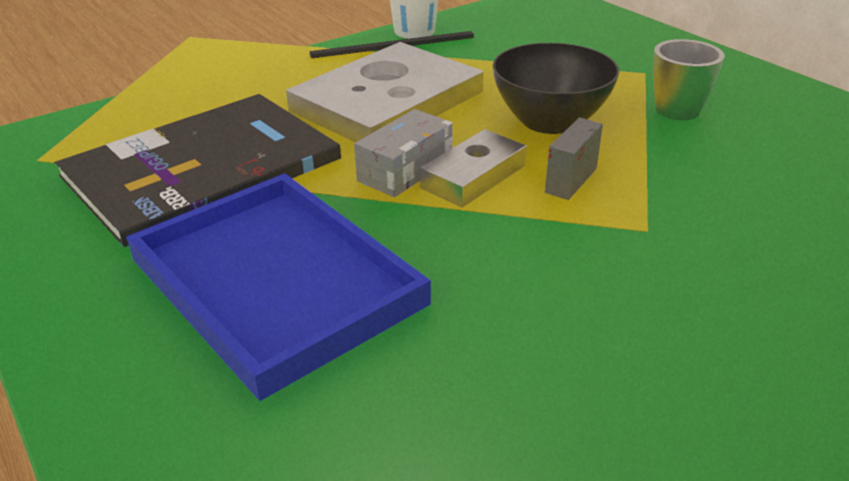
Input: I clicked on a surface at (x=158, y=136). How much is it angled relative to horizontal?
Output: 0 degrees
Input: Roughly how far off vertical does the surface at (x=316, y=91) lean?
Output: 90 degrees
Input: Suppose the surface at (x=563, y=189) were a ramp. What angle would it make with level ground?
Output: 90 degrees
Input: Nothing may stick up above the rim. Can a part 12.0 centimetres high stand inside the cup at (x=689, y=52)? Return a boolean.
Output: false
